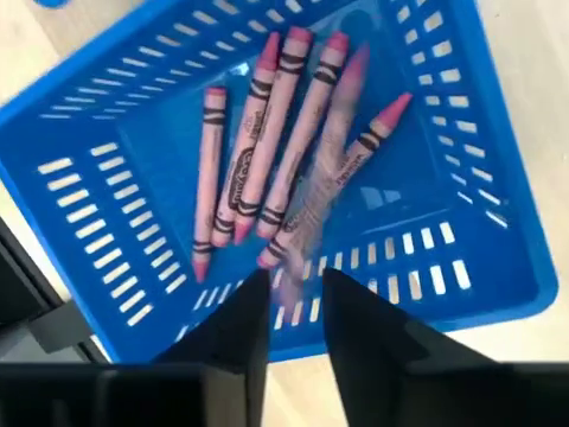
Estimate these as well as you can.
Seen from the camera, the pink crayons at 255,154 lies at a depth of six inches.
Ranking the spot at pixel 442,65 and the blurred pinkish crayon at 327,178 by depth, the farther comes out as the blurred pinkish crayon at 327,178.
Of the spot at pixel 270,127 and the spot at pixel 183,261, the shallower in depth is the spot at pixel 270,127.
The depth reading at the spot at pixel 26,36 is seven inches.
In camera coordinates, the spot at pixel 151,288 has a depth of seven inches.
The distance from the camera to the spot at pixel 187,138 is seven inches.
